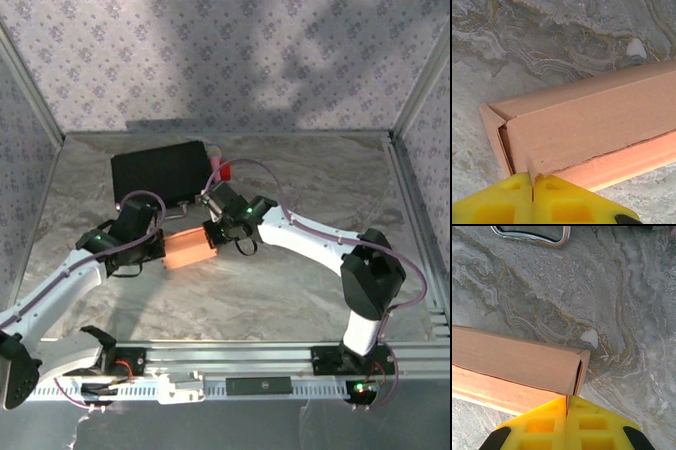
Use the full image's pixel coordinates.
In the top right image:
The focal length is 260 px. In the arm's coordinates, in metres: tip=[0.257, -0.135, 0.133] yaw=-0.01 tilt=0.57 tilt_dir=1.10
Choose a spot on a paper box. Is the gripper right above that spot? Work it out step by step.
Paper box: at (618, 117)
Spot straight below the gripper: (491, 143)
Gap right in the image ~ 0.043 m
Gap up in the image ~ 0.023 m
Image right, in the arm's axes = (cos(yaw), sin(yaw)) = (cos(-0.01), sin(-0.01)) = (1.000, -0.010)
Image up, in the arm's axes = (-sin(yaw), cos(yaw)) = (0.010, 1.000)
Move = gap right * image right + gap up * image up = 0.043 * (1.000, -0.010) + 0.023 * (0.010, 1.000) = (0.043, 0.023) m
New position = tip + move = (0.257, -0.135) + (0.043, 0.023) = (0.300, -0.112) m
Distance to move = sqrt(0.043**2 + 0.023**2) = 0.049 m
Lined up (within 0.02 m)? 0.049 >= 0.02, so no
